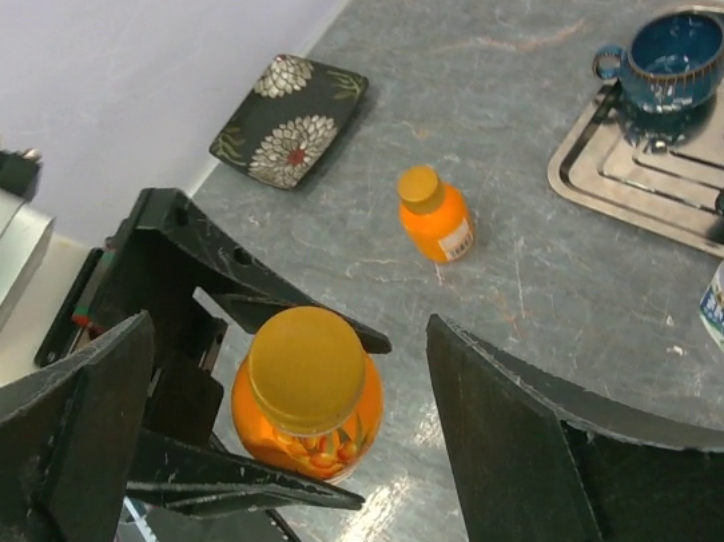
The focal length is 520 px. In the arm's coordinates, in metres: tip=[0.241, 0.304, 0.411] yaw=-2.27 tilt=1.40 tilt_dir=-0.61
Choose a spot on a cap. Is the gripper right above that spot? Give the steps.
Cap: at (306, 353)
Going straight down, the gripper lands at: (334, 357)
Gap right in the image ~ -0.008 m
Gap up in the image ~ 0.002 m
Image right, in the arm's axes = (cos(yaw), sin(yaw)) = (cos(-2.27), sin(-2.27)) = (-0.644, -0.765)
Image up, in the arm's axes = (-sin(yaw), cos(yaw)) = (0.765, -0.644)
Move = gap right * image right + gap up * image up = -0.008 * (-0.644, -0.765) + 0.002 * (0.765, -0.644) = (0.007, 0.005) m
New position = tip + move = (0.241, 0.304) + (0.007, 0.005) = (0.248, 0.309) m
Distance to move = sqrt(0.007**2 + 0.005**2) = 0.009 m
Lined up (within 0.02 m)? 0.009 < 0.02, so yes
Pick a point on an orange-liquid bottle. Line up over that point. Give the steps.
Orange-liquid bottle: at (306, 395)
Going straight down, the gripper lands at: (334, 357)
Gap right in the image ~ -0.010 m
Gap up in the image ~ -0.012 m
Image right, in the arm's axes = (cos(yaw), sin(yaw)) = (cos(-2.27), sin(-2.27)) = (-0.644, -0.765)
Image up, in the arm's axes = (-sin(yaw), cos(yaw)) = (0.765, -0.644)
Move = gap right * image right + gap up * image up = -0.010 * (-0.644, -0.765) + (-0.012) * (0.765, -0.644) = (-0.003, 0.015) m
New position = tip + move = (0.241, 0.304) + (-0.003, 0.015) = (0.238, 0.319) m
Distance to move = sqrt((-0.003)**2 + 0.015**2) = 0.015 m
Lined up to begin with (within 0.02 m)? 0.015 < 0.02, so yes
